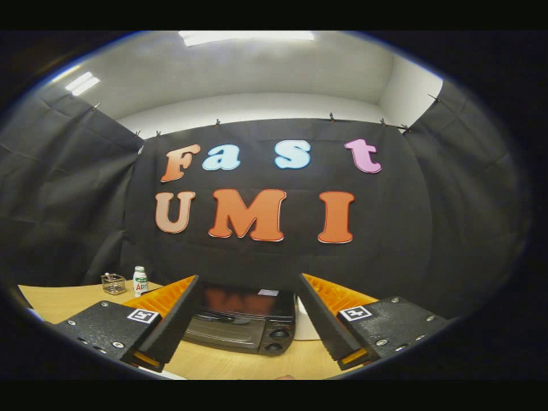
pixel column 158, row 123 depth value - 195.9 centimetres.
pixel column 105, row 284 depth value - 43.1 centimetres.
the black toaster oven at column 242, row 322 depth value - 26.9 centimetres.
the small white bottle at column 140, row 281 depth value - 47.5 centimetres.
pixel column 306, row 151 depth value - 95.8 centimetres.
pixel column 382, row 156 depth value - 91.0 centimetres.
